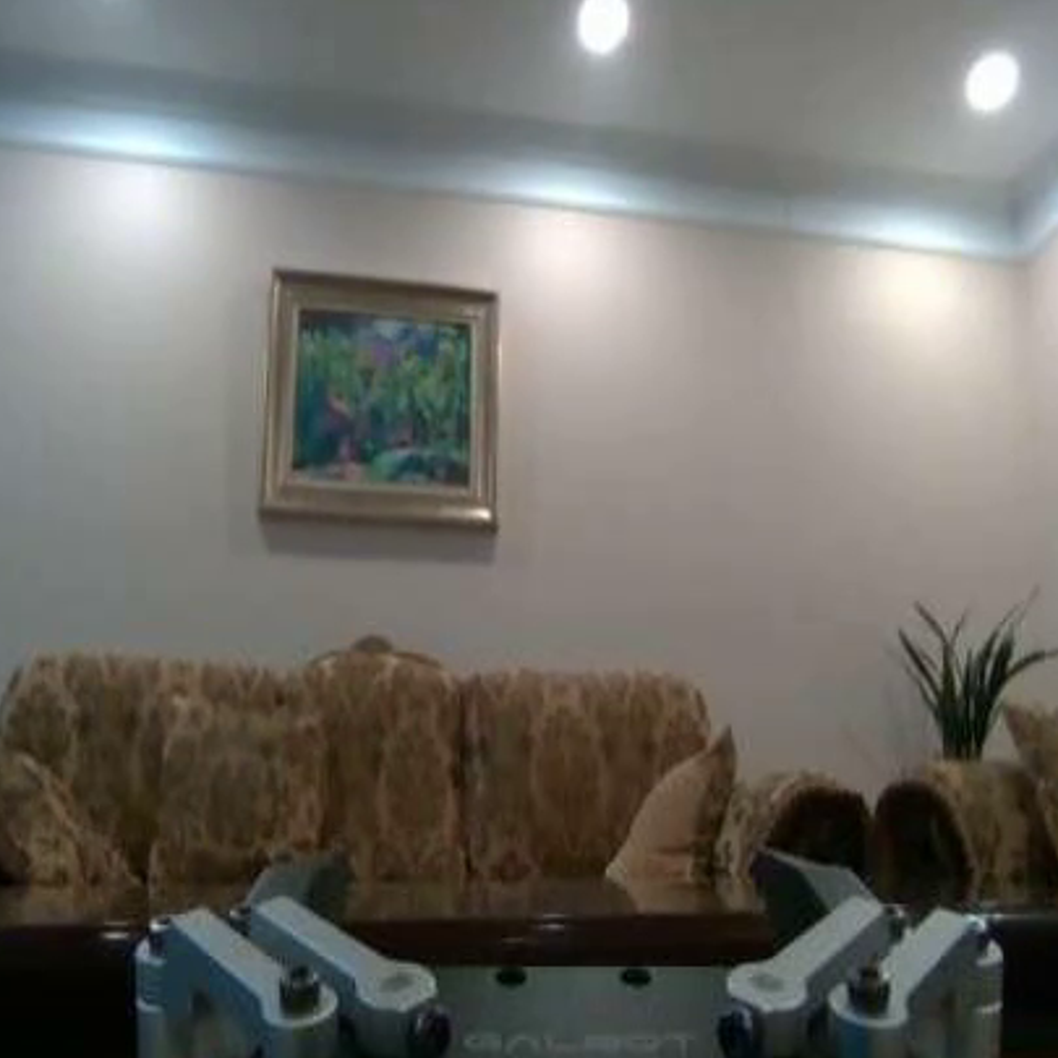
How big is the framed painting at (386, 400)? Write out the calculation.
Actual size ~ 77.8 cm
Opposite edges: (266, 393), (495, 407)
Size in the image = sqrt((495 - 266)**2 + (407 - 393)**2) = 229 px
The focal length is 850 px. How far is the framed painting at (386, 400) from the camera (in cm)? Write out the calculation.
Distance = focal length * actual size / size in the image = 850 * 77.8 / 229 = 288.8 cm
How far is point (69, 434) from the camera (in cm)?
271.4
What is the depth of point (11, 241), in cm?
279.3
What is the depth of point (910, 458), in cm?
323.2
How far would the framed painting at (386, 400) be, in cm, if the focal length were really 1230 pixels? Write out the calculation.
Distance = focal length * actual size / size in the image = 1230 * 77.8 / 229 = 417.9 cm
